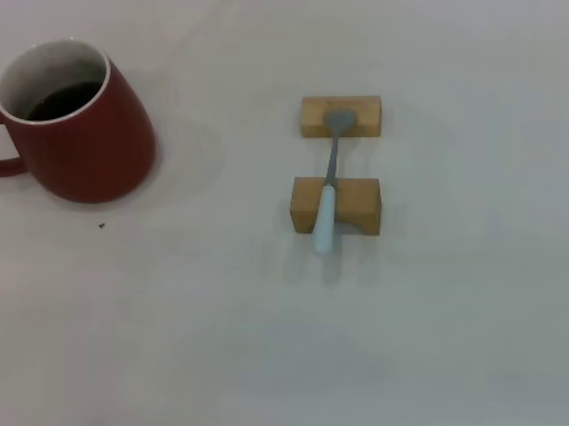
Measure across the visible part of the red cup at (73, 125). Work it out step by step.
True size ~ 11.1 cm
Edge pixels: (73, 41), (73, 199)
Size in the image = 199 - 41 = 158 px
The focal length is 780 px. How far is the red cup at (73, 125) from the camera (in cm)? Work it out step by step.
Depth = focal length * true size / size in the image = 780 * 11.1 / 158 = 54.8 cm
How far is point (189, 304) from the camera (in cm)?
53.7
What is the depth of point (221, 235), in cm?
56.4
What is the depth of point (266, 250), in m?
0.555
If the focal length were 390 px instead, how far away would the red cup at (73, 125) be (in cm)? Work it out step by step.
Depth = focal length * true size / size in the image = 390 * 11.1 / 158 = 27.4 cm
